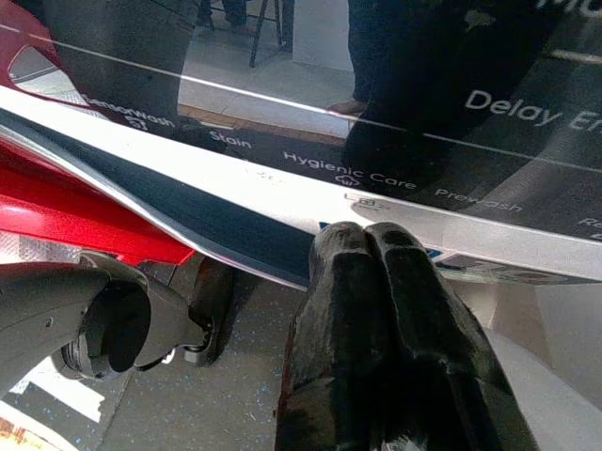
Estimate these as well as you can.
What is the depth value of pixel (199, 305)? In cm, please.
65.2 centimeters

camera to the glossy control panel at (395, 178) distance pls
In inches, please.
3.8 inches

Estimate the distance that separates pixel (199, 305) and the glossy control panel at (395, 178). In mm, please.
611 millimeters

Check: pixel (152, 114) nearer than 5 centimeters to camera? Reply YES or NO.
NO

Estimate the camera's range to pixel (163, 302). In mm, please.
399 millimeters

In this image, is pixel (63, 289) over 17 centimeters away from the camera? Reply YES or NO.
YES

